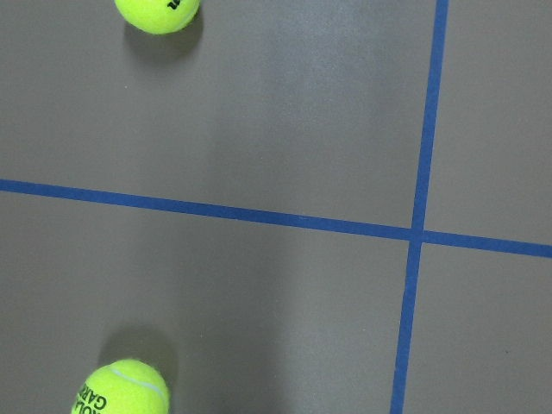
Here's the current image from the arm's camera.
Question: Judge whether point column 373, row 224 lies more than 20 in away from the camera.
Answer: Nope

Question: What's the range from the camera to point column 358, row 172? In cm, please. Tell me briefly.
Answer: The camera is separated from point column 358, row 172 by 32.7 cm.

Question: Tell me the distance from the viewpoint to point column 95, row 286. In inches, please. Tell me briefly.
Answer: The distance from the camera to point column 95, row 286 is 13.2 in.

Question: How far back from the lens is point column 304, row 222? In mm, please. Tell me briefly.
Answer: The range from the camera to point column 304, row 222 is 328 mm.

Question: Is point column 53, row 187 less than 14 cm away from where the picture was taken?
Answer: Nope

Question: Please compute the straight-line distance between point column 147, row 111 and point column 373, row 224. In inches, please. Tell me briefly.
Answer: Point column 373, row 224 lies at a distance from point column 147, row 111 of about 8.3 in.

